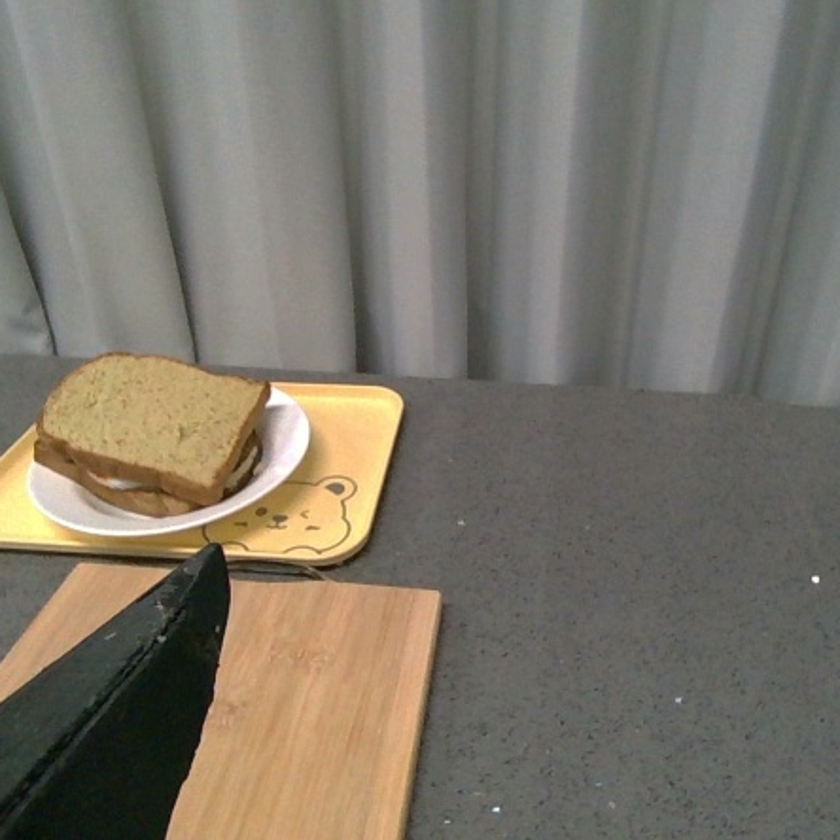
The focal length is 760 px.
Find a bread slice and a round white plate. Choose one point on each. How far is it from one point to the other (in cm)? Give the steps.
Bread slice: at (154, 432), depth: about 51.8 cm
Round white plate: at (57, 498), depth: about 52.2 cm
Gap in the image plane: about 8.4 cm
Depth gap = 52.2 - 51.8 = 0.4 cm
Straight-line distance = sqrt(gap in the image plane^2 + depth gap^2) = sqrt(8.4^2 + 0.4^2) = 8.4 cm
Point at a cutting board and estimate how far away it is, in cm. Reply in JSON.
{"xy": [305, 753], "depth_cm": 36.0}
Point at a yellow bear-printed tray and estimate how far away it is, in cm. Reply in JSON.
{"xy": [315, 519], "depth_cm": 54.9}
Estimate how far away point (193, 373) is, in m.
0.550
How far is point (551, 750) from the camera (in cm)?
38.9
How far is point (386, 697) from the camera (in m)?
0.390
